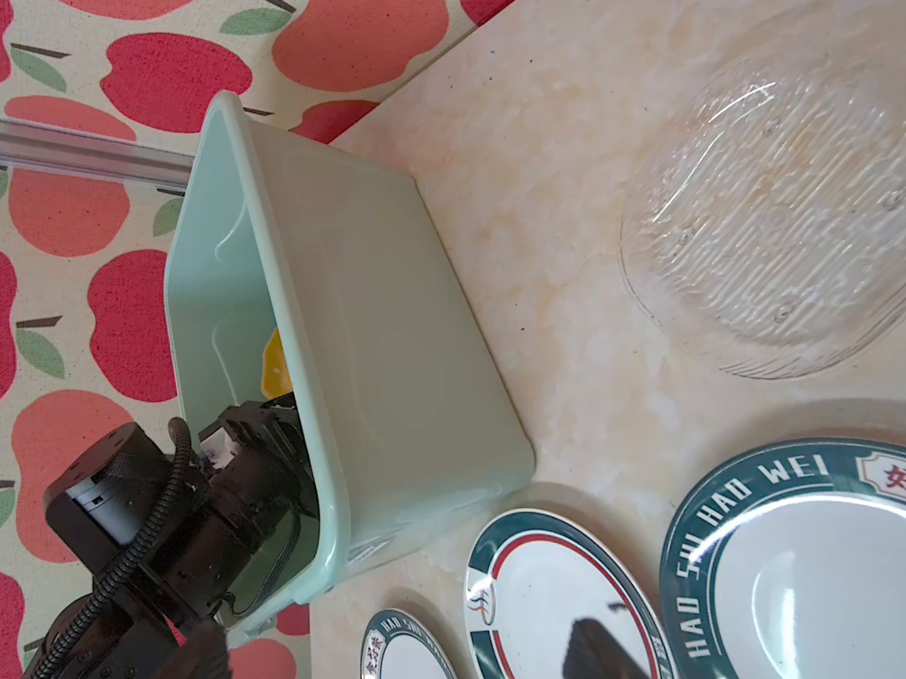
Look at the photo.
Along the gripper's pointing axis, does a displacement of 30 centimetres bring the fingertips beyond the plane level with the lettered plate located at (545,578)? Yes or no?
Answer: Yes.
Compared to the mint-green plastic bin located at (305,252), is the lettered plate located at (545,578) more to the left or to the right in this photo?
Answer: Right.
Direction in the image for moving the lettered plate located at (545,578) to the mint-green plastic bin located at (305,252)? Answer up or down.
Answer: Up.
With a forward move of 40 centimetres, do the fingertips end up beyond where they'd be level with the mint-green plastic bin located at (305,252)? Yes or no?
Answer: Yes.
